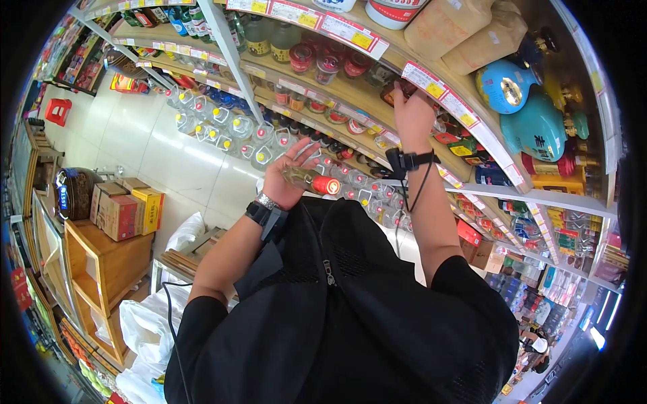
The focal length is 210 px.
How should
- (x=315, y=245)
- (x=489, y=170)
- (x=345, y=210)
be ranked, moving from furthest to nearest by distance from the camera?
(x=489, y=170)
(x=345, y=210)
(x=315, y=245)

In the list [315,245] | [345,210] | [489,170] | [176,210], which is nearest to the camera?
[315,245]

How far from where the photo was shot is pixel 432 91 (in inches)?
11.15

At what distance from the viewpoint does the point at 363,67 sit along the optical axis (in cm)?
44.7

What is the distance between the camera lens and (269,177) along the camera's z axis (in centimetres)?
39.4

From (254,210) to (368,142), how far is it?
0.64m

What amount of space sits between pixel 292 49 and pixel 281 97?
12.30 inches

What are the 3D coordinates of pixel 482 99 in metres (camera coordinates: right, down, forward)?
(0.317, -0.205, 0.265)

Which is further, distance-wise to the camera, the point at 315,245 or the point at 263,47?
the point at 263,47

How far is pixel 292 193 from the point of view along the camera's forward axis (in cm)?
42.6

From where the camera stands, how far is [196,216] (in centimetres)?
134.2

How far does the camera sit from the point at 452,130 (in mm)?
497

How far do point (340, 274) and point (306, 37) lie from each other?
551 mm

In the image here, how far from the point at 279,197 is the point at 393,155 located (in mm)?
255

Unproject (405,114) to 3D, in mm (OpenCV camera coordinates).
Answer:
(171, -178, 353)

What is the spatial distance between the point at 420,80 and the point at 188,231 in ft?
4.59

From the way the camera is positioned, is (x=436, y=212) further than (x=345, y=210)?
No

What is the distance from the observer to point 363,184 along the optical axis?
1.33 metres

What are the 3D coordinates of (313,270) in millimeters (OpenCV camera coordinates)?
(-7, 93, 282)

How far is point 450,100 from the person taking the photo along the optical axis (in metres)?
0.28

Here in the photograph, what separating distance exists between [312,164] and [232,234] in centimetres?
21.8

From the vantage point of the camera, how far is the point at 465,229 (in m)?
1.13
